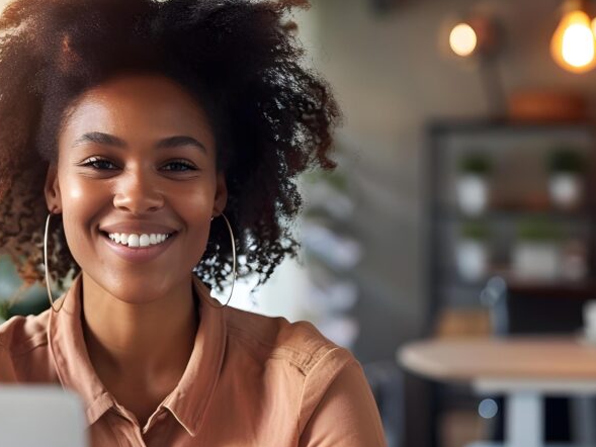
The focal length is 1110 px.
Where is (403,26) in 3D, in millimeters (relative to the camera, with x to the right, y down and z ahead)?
(615, -1155, 6593)

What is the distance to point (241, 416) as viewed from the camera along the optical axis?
1164 mm

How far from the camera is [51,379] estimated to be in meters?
1.17

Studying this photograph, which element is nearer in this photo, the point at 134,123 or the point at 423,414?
the point at 134,123

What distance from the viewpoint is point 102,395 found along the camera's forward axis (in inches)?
44.5

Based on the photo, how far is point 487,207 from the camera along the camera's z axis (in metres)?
6.34

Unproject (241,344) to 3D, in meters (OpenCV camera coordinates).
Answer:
(-0.06, 0.13, 1.23)

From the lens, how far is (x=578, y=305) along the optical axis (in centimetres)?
412

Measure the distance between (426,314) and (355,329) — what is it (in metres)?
0.43

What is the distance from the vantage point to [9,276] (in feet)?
8.47

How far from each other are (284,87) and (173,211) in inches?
8.3

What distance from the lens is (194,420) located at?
3.71 feet

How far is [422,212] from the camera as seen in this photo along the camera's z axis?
6.61m

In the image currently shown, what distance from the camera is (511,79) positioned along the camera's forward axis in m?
6.58

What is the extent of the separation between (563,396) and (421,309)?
2.74 meters

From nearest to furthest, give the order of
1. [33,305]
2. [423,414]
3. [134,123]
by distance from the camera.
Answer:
[134,123] → [33,305] → [423,414]

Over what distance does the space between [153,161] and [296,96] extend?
21 centimetres

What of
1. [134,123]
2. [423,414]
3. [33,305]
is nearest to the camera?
[134,123]

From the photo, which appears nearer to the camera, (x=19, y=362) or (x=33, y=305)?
(x=19, y=362)

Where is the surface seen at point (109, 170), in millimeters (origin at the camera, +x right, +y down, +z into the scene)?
(-193, -55, 1135)

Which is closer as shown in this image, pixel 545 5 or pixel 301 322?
pixel 301 322

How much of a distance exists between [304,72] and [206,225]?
0.22 meters

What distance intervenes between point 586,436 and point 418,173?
300 cm
